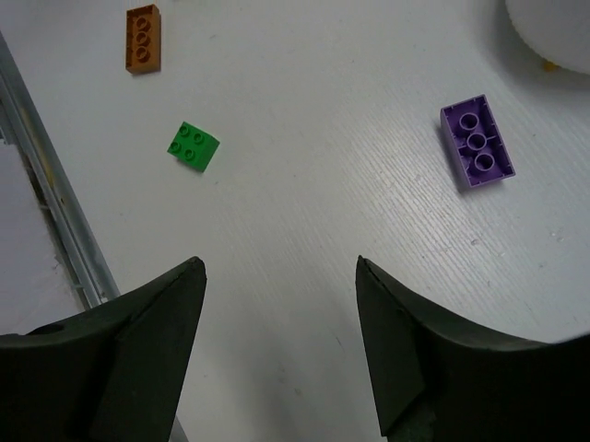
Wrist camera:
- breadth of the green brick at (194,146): 3.5 cm
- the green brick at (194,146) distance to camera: 31.7 cm
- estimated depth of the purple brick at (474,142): 26.6 cm
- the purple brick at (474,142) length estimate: 6.3 cm
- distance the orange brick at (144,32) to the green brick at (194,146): 13.8 cm
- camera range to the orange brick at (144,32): 35.1 cm
